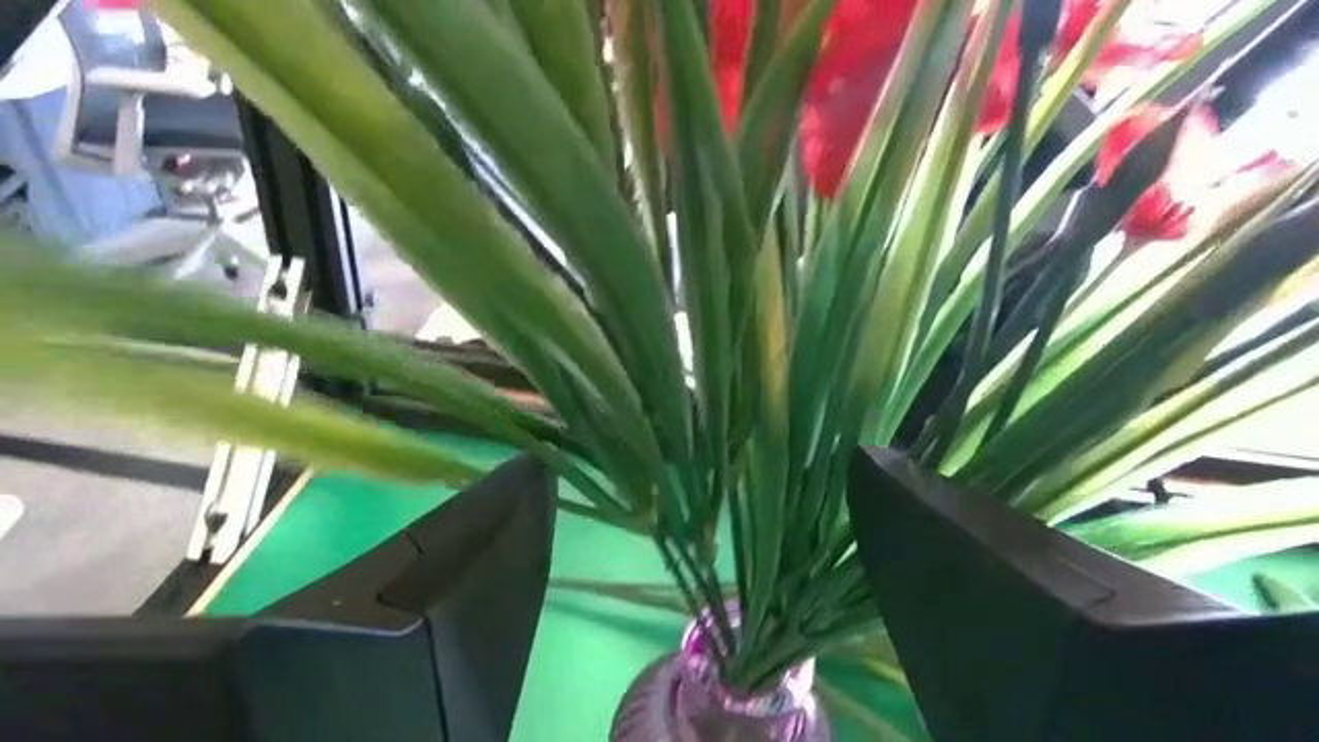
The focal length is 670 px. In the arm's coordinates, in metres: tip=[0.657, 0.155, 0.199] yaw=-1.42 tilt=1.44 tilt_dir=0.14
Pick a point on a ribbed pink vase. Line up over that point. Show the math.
Ribbed pink vase: pixel (681, 707)
Spot straight below the gripper: (720, 477)
Gap right in the picture ≈ 0.002 m
Gap up in the picture ≈ 0.015 m, ignoring height (the point only appears below the landing spot because of the viewpoint)
Picture right, in the arm's axes = (cos(yaw), sin(yaw)) = (cos(-1.42), sin(-1.42)) = (0.150, -0.989)
Picture up, in the arm's axes = (-sin(yaw), cos(yaw)) = (0.989, 0.150)
Move = gap right · picture right + gap up · picture up = 0.002 · (0.150, -0.989) + 0.015 · (0.989, 0.150) = (0.015, 0.000) m
New position = tip + move = (0.657, 0.155) + (0.015, 0.000) = (0.672, 0.155) m
Length of the move = √(0.015² + 0.000²) = 0.015 m
Lined up before the move (within 0.02 m)? 0.015 < 0.02, so yes
